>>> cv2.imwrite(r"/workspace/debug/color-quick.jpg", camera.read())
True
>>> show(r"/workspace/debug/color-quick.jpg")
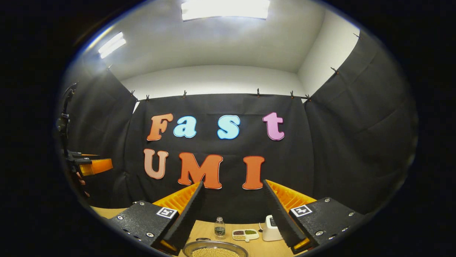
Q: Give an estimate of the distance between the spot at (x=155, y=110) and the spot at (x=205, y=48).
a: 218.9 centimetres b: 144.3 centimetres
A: b
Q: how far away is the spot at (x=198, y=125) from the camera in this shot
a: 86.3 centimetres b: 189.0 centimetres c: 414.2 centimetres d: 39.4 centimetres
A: a
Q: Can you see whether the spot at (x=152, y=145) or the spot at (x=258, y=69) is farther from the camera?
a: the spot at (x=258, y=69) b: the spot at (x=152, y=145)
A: a
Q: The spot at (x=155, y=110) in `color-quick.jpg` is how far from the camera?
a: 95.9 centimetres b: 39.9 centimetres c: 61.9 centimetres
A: a
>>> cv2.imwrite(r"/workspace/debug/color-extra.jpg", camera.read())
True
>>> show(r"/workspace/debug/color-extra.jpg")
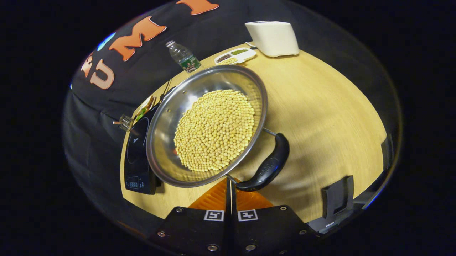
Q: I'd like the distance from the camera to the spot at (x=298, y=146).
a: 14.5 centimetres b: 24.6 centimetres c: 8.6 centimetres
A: a
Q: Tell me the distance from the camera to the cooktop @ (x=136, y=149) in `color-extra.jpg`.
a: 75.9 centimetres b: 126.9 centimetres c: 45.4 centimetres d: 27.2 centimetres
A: d
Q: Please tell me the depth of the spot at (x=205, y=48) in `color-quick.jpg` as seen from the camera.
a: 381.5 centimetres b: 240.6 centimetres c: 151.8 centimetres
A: c
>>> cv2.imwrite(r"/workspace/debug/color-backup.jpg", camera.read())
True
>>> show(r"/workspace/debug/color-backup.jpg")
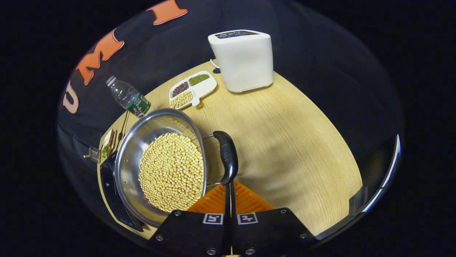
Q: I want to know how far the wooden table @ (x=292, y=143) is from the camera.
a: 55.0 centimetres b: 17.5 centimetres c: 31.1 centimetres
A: b
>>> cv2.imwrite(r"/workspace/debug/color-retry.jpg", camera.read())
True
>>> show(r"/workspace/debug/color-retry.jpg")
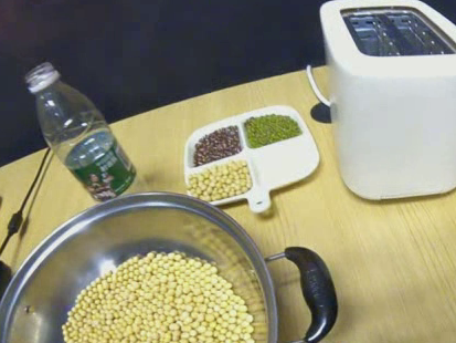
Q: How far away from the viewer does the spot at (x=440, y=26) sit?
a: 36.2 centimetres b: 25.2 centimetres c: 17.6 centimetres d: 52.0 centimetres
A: b
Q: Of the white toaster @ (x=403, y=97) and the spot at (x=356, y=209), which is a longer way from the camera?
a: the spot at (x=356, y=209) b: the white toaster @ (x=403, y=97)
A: a
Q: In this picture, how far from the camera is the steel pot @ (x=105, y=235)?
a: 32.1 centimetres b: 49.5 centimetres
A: a
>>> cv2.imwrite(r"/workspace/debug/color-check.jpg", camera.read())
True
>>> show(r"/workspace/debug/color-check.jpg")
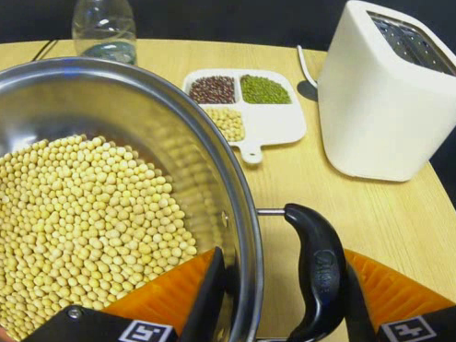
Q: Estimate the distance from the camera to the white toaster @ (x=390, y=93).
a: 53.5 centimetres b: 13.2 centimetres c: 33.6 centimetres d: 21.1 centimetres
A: d
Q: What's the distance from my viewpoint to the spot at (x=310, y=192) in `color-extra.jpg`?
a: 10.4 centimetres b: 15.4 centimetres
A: a
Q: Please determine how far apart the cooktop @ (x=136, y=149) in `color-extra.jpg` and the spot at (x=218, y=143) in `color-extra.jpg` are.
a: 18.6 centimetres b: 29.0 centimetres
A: b
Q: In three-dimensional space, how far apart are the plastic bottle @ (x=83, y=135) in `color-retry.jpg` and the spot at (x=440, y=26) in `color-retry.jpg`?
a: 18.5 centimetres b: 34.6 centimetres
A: b
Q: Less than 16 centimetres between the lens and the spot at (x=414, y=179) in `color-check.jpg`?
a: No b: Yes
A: a
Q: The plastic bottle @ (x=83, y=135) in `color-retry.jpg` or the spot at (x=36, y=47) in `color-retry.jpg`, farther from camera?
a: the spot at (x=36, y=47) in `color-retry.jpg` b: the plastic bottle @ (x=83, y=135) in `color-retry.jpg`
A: a
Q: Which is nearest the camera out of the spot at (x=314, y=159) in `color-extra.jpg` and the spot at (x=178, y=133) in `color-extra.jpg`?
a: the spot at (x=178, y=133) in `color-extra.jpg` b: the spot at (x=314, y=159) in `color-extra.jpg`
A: b
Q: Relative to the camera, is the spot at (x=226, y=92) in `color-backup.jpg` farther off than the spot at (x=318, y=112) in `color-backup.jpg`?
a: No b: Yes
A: b
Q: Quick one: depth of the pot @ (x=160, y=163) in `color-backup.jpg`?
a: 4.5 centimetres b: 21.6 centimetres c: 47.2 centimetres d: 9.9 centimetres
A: b
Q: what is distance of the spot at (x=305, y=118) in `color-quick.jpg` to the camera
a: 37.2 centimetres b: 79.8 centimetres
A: b
